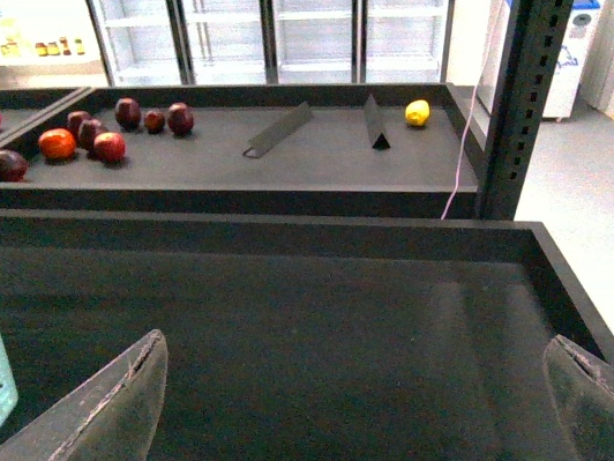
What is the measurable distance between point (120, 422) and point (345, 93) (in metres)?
1.50

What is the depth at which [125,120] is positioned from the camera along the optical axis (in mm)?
1395

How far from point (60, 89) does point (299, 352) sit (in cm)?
142.9

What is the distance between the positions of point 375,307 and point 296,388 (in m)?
0.19

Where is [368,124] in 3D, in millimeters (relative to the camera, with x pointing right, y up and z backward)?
(178, 304, -1328)

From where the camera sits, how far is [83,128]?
1.24 metres

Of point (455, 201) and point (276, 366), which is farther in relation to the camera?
point (455, 201)

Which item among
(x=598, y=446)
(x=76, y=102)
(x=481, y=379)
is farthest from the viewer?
(x=76, y=102)

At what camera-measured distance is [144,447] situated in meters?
0.09

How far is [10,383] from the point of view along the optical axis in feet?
1.71

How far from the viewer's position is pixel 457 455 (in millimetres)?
484

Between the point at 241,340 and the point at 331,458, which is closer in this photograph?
the point at 331,458

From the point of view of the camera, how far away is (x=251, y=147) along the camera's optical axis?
121.2 cm

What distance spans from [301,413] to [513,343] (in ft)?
1.01

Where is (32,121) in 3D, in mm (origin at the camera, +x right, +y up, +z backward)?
(-755, 298, -1285)

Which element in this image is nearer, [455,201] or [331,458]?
[331,458]

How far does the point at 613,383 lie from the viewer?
78mm

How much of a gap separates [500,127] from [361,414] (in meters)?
0.48

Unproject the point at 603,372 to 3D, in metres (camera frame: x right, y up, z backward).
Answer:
(0.054, -0.026, -0.081)

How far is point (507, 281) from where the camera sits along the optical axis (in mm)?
733

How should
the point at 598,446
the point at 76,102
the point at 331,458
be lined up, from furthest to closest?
the point at 76,102 → the point at 331,458 → the point at 598,446

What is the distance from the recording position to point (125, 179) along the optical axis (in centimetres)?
110.0

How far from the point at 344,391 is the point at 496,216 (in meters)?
0.41
